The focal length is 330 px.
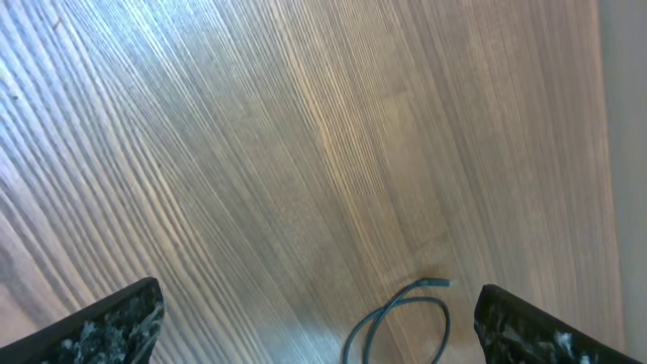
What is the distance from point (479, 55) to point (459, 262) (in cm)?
22.6

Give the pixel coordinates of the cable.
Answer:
[435,282]

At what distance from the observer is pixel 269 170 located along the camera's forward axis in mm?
274

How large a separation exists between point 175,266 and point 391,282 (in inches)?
8.30

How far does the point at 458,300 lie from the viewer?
387mm

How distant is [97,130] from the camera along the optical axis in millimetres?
224

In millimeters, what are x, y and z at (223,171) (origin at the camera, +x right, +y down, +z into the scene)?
(-80, -9, 261)

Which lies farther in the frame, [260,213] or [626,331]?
[626,331]

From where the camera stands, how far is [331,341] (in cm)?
32.9

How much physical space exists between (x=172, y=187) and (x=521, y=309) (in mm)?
237

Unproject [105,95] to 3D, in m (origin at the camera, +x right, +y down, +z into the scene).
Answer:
(-0.150, -0.060, 0.222)

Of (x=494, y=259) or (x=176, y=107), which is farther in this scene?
(x=494, y=259)

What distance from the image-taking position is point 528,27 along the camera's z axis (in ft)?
1.151

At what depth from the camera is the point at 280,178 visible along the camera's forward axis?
0.279 m

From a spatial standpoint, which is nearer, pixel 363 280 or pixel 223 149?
pixel 223 149

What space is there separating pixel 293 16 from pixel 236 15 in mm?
45

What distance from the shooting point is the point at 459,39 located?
321 mm

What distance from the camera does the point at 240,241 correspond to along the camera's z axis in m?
0.276
